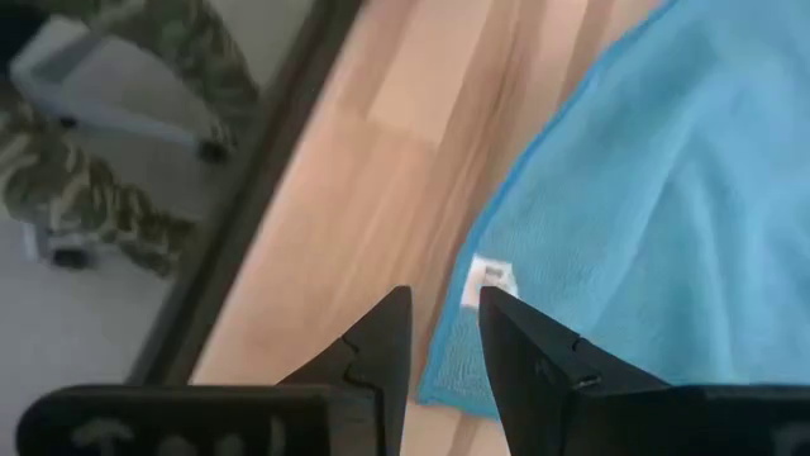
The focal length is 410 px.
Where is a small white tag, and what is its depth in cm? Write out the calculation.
Position in the image: (490, 271)
Opposite edges: (465, 279), (517, 292)
Size in pixels = sqrt((517 - 465)^2 + (292 - 279)^2) = 54 px
Physical size ≈ 2.1 cm
Distance = focal length * physical size / size in pixels = 410 * 2.1 / 54 = 15.9 cm
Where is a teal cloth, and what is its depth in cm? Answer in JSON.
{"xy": [642, 221], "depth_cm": 17.4}
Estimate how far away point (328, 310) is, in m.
0.156
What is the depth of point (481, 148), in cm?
17.6
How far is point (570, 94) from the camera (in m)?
0.185
